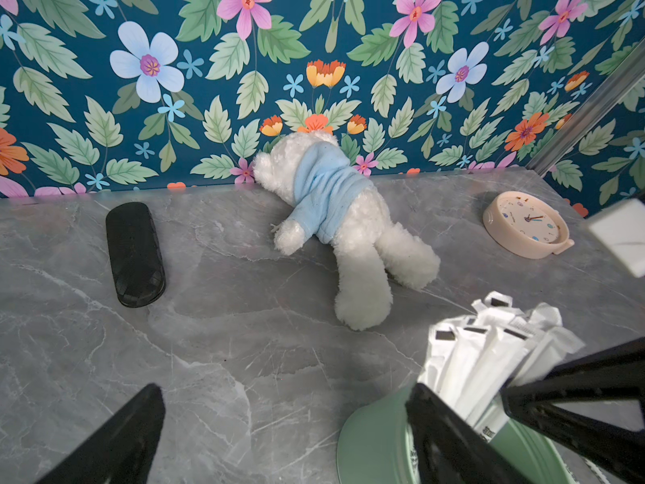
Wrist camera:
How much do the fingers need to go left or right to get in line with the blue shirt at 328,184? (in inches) Right: 2.1 inches
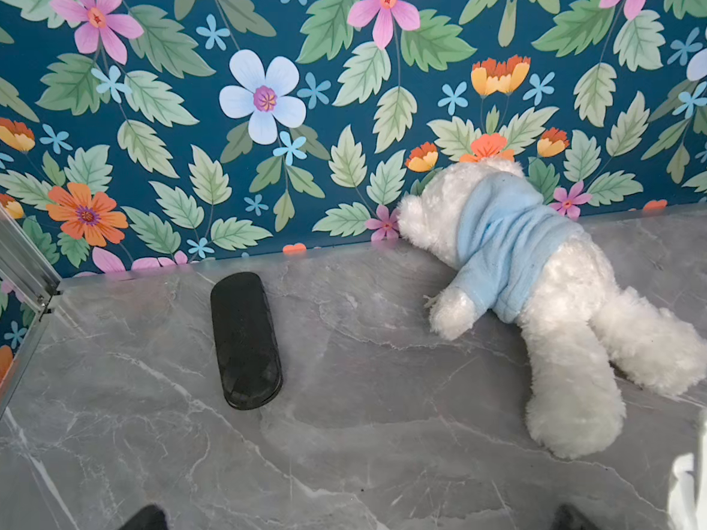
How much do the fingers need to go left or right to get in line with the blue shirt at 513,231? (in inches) Right: 5.4 inches
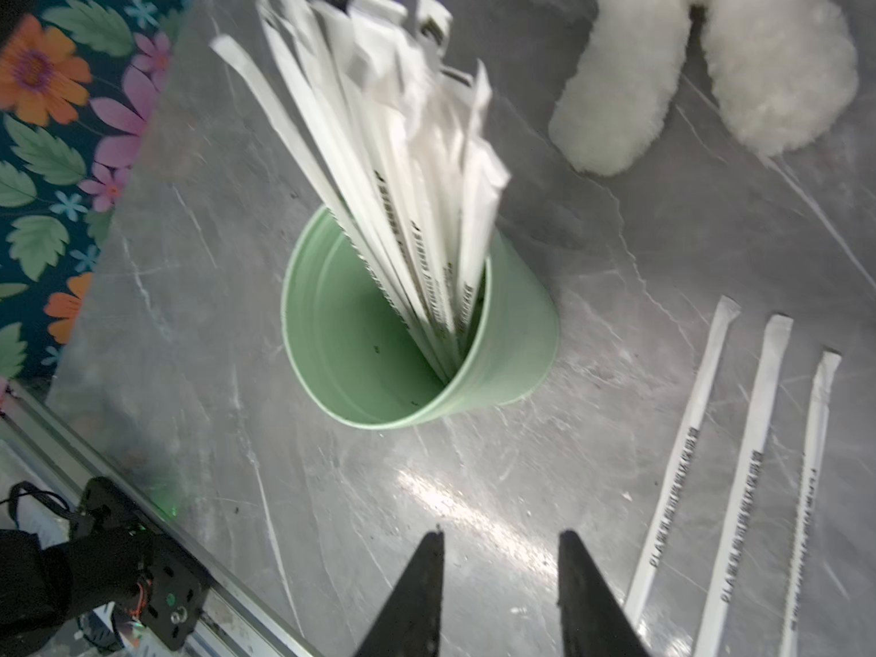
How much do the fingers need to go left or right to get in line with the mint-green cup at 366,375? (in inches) Left: 2.7 inches
